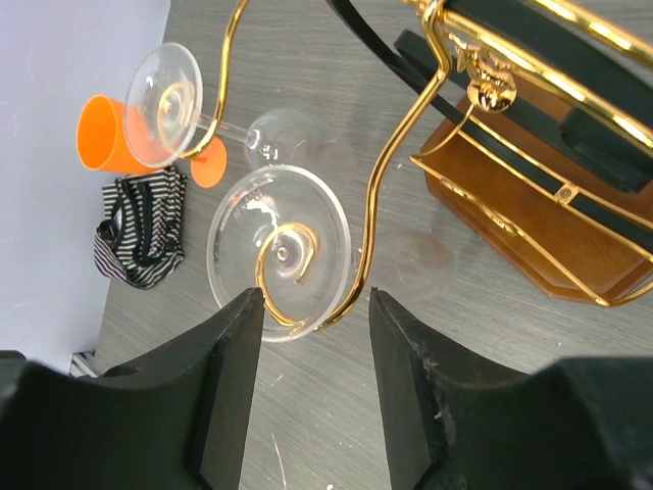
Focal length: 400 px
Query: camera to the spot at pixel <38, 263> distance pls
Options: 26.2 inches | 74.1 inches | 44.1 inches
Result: 26.2 inches
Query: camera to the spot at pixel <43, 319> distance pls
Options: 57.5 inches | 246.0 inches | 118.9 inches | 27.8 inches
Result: 27.8 inches
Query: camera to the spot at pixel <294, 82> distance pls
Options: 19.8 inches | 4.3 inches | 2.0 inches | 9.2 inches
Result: 19.8 inches
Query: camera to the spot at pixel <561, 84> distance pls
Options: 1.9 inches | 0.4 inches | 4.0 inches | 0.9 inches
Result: 4.0 inches
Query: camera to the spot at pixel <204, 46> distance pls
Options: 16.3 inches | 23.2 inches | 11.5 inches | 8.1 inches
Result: 23.2 inches
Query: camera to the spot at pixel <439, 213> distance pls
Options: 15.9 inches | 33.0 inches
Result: 15.9 inches
